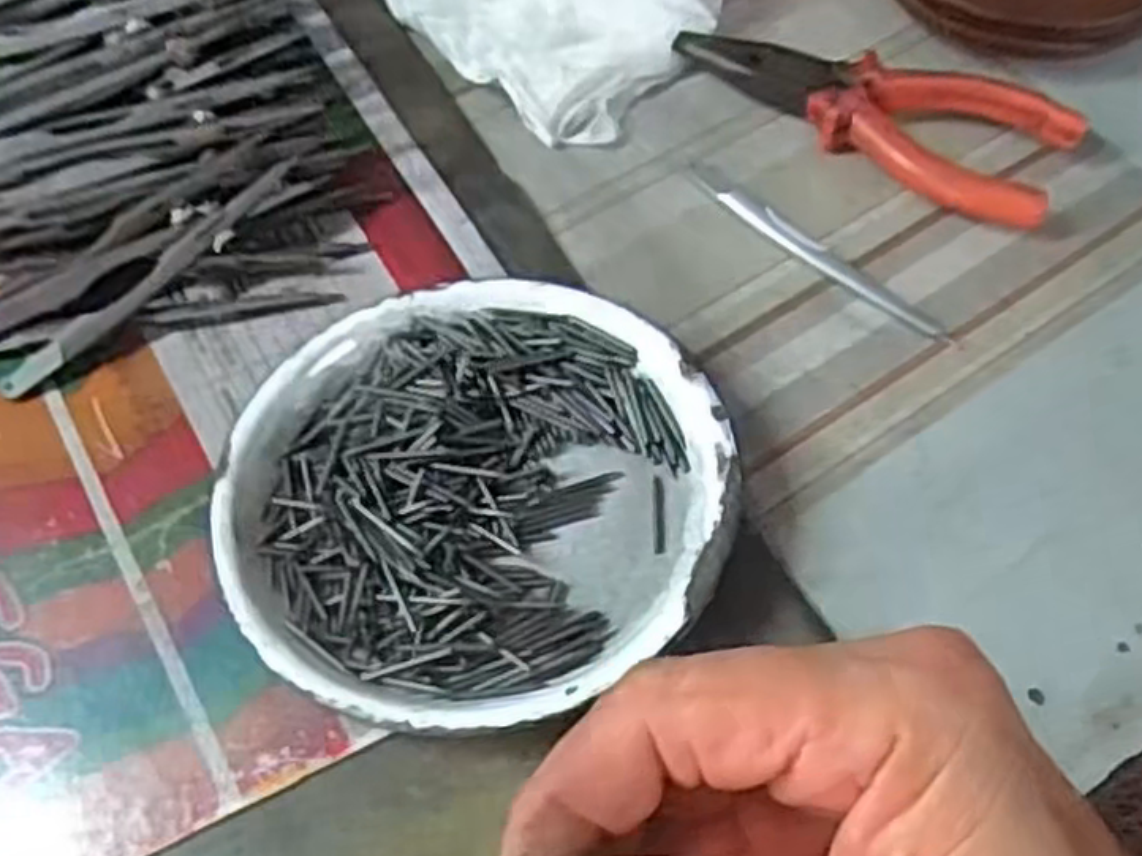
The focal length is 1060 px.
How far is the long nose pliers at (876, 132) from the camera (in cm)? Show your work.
Edge pixels: (676, 51), (1038, 189)
True span across the view ≈ 13.1 cm
Span in the image = √((1038 − 676)² + (189 − 51)²) = 387 px
Distance from the camera = focal length × true span / span in the image = 1060 × 13.1 / 387 = 35.9 cm
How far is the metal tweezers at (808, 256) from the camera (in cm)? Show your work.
Edge pixels: (691, 171), (940, 341)
True span across the view ≈ 9.6 cm
Span in the image = √((940 − 691)² + (341 − 171)²) = 301 px
Distance from the camera = focal length × true span / span in the image = 1060 × 9.6 / 301 = 33.8 cm
